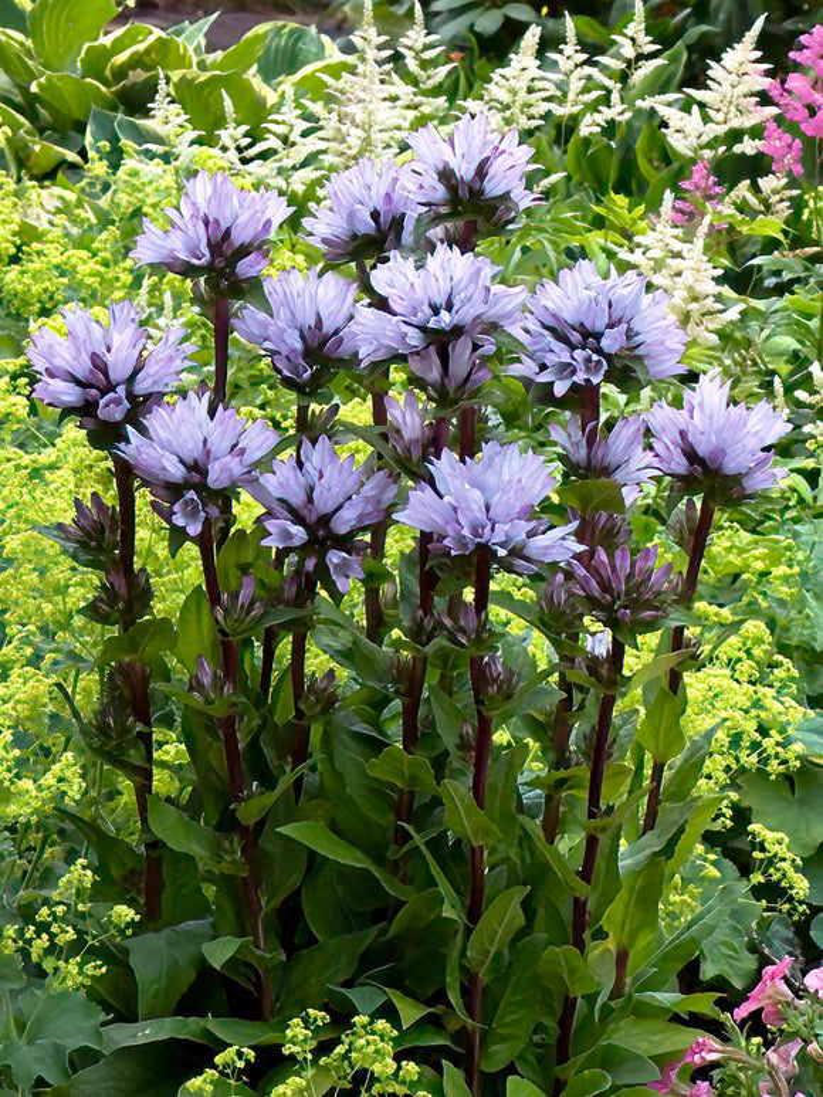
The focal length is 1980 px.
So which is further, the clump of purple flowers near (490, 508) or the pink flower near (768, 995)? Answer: pink flower
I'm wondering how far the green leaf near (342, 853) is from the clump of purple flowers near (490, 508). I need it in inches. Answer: 7.7
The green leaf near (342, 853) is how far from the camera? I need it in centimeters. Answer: 90.7
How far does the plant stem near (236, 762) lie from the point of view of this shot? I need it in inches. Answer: 35.5
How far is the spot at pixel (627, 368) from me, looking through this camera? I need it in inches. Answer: 34.0
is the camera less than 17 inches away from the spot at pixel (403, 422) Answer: No.
